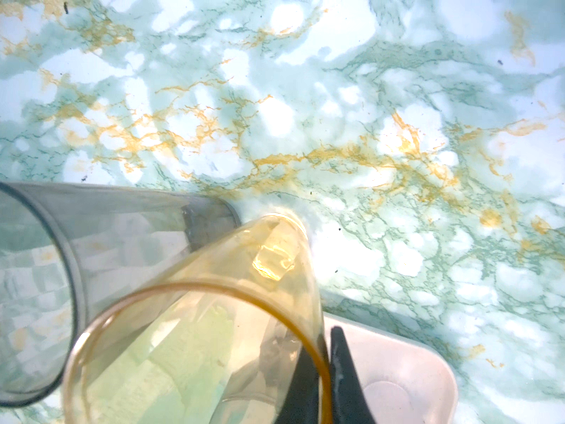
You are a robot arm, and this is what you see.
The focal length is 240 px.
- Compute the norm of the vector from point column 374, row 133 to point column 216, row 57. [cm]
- around 15.6 centimetres
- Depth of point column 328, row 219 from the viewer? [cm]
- around 20.2 centimetres
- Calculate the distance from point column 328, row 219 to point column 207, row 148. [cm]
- around 12.9 centimetres
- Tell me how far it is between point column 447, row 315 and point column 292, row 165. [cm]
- around 17.5 centimetres
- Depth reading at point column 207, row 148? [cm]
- around 23.3 centimetres
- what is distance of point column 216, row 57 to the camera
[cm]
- around 22.1 centimetres
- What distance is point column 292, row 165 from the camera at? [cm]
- around 20.8 centimetres
